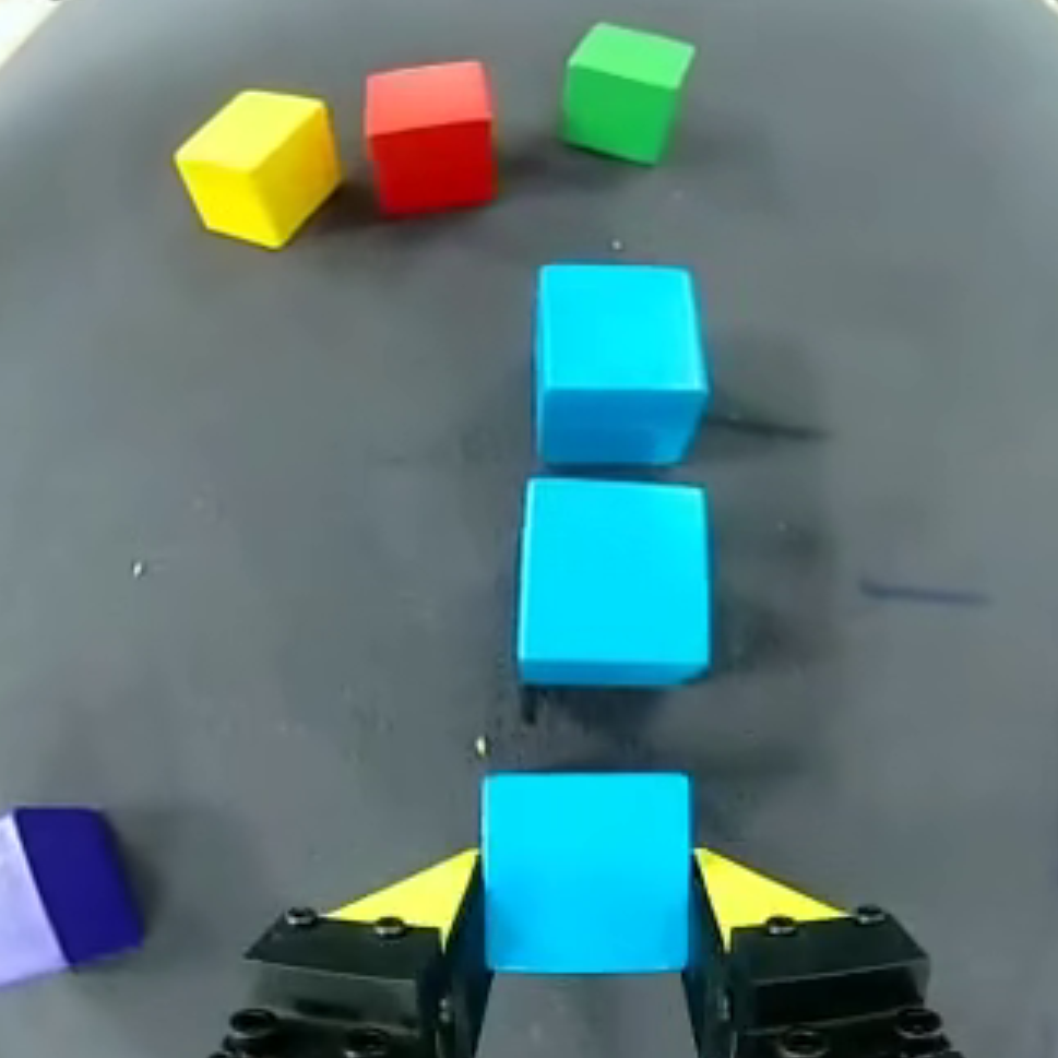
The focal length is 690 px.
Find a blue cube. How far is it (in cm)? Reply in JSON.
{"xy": [623, 361], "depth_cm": 11.7}
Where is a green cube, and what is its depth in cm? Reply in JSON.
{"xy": [623, 93], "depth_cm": 14.7}
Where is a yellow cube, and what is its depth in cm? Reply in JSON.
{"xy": [257, 165], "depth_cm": 12.3}
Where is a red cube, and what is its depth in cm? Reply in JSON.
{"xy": [427, 116], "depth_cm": 13.0}
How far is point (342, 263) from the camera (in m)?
0.15
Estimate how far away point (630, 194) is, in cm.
16.6
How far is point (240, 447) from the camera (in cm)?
13.6
